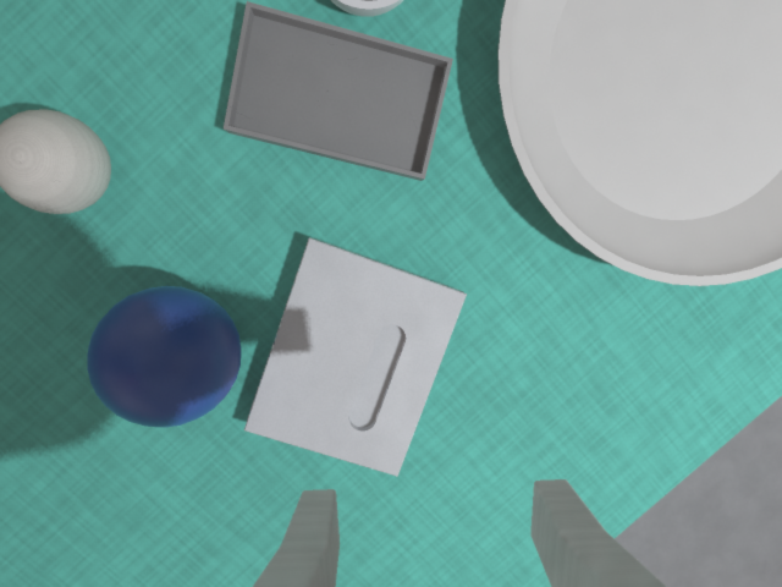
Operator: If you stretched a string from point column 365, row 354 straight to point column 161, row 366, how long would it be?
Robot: Approximately 3.3 inches.
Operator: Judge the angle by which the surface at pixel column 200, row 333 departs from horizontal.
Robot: Approximately 53°.
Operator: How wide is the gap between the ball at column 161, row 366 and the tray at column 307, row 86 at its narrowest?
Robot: Approximately 2.7 inches.
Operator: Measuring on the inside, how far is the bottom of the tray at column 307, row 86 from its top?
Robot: Approximately 0.3 inches.
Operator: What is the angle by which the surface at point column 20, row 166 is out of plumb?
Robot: Approximately 79°.
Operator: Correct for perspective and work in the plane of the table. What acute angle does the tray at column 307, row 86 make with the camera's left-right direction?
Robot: Approximately 13°.
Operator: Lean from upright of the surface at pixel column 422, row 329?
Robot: Approximately 90°.
